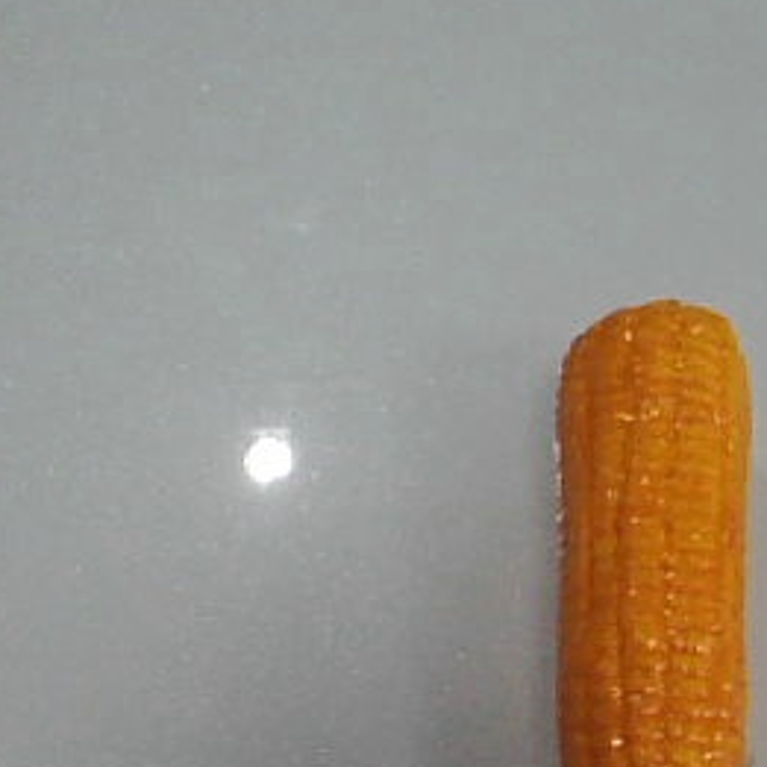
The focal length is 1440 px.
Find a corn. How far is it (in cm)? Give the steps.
Location: (656, 392)
Edge pixels: (562, 606), (742, 606)
Size in the image = 742 - 562 = 180 px
True size ≈ 3.7 cm
Distance from the camera = focal length · true size / size in the image = 1440 · 3.7 / 180 = 29.6 cm
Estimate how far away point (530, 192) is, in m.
0.400
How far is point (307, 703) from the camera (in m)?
0.333
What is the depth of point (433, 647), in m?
0.338
